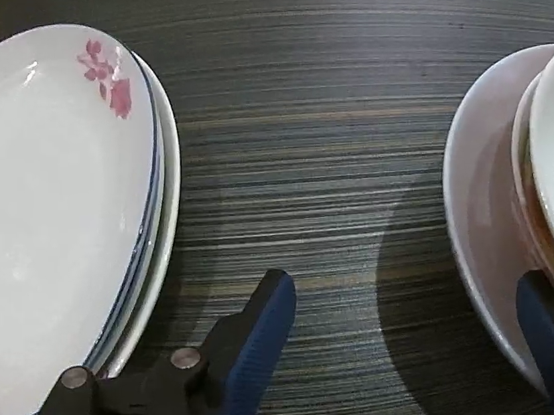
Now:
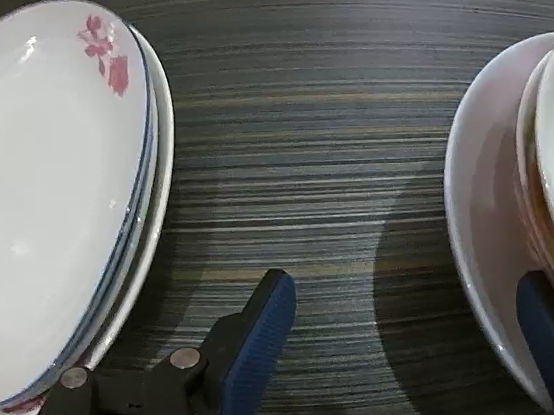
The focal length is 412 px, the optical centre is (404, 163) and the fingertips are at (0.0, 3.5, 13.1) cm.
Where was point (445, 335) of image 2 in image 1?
[447, 339]
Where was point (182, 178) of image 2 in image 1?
[186, 197]
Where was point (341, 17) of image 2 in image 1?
[332, 37]
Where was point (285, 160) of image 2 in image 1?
[284, 177]
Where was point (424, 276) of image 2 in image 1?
[425, 283]
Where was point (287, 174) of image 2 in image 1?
[287, 190]
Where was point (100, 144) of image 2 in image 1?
[104, 167]
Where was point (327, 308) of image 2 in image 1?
[332, 318]
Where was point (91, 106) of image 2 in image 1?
[93, 129]
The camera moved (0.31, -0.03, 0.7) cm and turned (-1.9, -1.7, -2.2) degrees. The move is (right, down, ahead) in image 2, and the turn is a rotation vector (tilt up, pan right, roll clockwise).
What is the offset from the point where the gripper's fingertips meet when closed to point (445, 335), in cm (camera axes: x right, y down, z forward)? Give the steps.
Match in image 1: (447, 339)
Lens distortion: too large to triangulate
Depth by eye ≈ 14.0 cm
Right of the camera ≈ 1.5 cm
Down from the camera ≈ 6.3 cm
From the fingertips = (right, down, depth) - fingertips = (1.5, 6.3, 14.0) - (0.0, 3.5, 13.1) = (1.5, 2.8, 0.9) cm
Would closing now pinch that exact spot? no
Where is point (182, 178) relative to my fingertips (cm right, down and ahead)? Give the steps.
Match in image 1: (186, 197)
Lens distortion: significant, but it mostly cancels in the depth
Without the rotation = (186, 197) rotated by (1.9, 1.7, 2.2) degrees = (201, 175)
Shift in x = 201 - 182 = 19 px
Pixels from centre = 201 - 404 = -203 px
Depth = (focal length × move right - pixels from centre × move ahead) / shift = (412 × 0.31 - (-203) × 0.7) / 19 = (127.72 - (-142.1)) / 19 = 269.82 / 19 = 14.2 cm
Right of the camera ≈ -8.5 cm
Down from the camera ≈ 0.6 cm
From the fingertips = (right, down, depth) - fingertips = (-8.5, 0.6, 14.2) - (0.0, 3.5, 13.1) = (-8.5, -2.9, 1.1) cm
Would closing now pinch that exact spot? no
